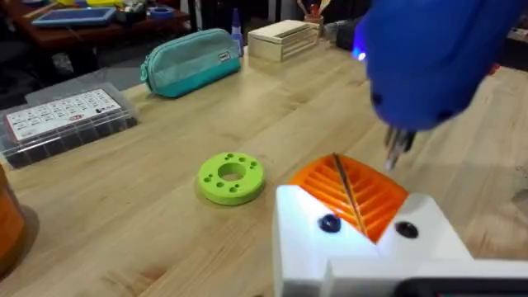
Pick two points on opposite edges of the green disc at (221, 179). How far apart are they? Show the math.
Real size ≈ 8.7 cm
Edges: (197, 179), (263, 179)
Size in pixels = 263 − 197 = 66 px
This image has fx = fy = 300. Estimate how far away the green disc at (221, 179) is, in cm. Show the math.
Depth = focal length × real size ÷ size in pixels = 300 × 8.7 ÷ 66 = 39.5 cm
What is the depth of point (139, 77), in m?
1.48
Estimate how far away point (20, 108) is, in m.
0.50
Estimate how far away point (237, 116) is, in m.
0.56
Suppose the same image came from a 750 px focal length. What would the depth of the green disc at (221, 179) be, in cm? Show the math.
Depth = focal length × real size ÷ size in pixels = 750 × 8.7 ÷ 66 = 98.9 cm
